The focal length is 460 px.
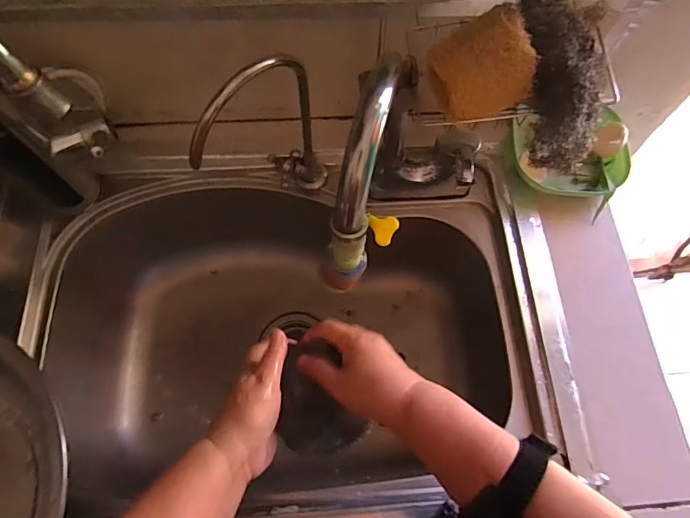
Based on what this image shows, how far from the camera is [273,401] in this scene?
0.38 meters

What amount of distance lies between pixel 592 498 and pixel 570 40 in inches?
12.94

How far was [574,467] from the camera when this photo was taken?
45.0 cm

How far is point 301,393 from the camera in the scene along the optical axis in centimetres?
41.3

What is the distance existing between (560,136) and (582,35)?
0.08 m

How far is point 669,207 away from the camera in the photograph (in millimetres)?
1273

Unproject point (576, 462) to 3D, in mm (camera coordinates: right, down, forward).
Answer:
(231, 202, 451)

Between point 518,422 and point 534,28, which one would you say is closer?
point 534,28

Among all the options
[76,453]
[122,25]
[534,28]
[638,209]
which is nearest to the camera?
[534,28]

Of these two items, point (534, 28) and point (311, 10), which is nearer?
point (534, 28)

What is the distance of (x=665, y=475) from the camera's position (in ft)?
1.49

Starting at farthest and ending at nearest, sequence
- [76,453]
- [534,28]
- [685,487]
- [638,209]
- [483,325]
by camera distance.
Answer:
[638,209], [483,325], [76,453], [685,487], [534,28]

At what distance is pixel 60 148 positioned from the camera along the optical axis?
1.572 ft

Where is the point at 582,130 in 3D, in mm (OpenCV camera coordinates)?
(185, -100, 348)

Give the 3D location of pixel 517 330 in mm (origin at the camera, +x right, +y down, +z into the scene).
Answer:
(197, 81, 516)

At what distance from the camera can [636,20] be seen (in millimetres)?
489

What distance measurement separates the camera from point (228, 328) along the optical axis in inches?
29.76

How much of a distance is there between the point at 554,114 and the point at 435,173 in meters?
0.18

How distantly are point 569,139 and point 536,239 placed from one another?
0.21 m

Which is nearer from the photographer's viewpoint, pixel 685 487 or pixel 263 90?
pixel 685 487

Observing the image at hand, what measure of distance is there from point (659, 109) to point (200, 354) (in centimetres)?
78.5

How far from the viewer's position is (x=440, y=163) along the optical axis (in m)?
0.53

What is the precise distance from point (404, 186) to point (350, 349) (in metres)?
0.25
